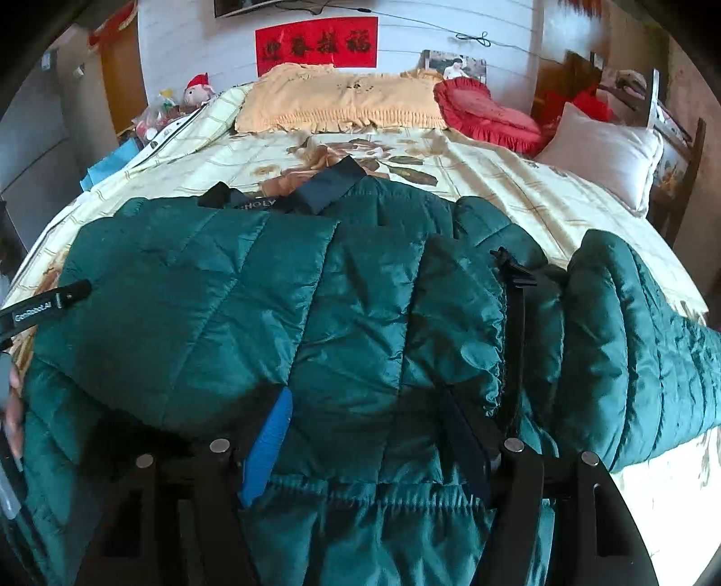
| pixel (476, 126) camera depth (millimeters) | 602 |
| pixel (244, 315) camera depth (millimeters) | 120 |
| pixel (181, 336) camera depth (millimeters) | 109 |
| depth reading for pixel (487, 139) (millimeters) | 610 |
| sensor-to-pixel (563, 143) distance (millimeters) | 541 |
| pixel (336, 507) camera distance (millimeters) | 91 |
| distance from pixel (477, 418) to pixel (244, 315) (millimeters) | 106 |
